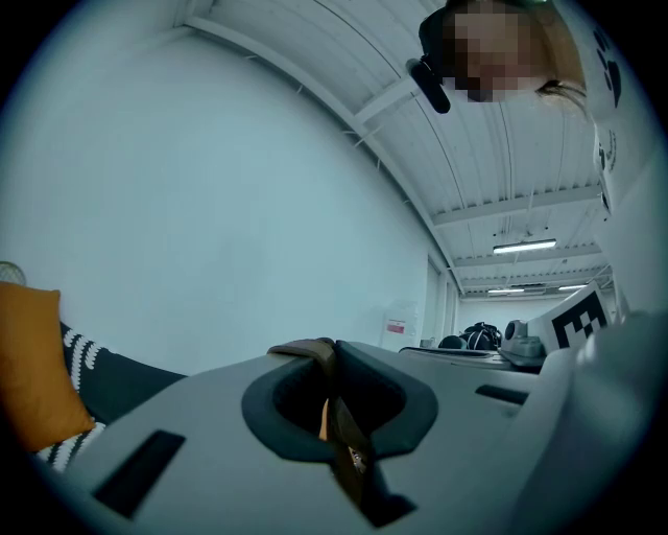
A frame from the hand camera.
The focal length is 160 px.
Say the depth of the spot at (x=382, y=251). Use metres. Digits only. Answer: 1.53
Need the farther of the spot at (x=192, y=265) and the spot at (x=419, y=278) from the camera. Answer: spot at (x=419, y=278)
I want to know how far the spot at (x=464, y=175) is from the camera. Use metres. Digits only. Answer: 1.50
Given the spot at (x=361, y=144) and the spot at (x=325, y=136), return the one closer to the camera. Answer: spot at (x=325, y=136)
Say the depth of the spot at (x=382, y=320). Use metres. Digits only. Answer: 1.44
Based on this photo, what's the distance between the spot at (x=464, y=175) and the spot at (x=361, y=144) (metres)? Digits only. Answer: 1.37
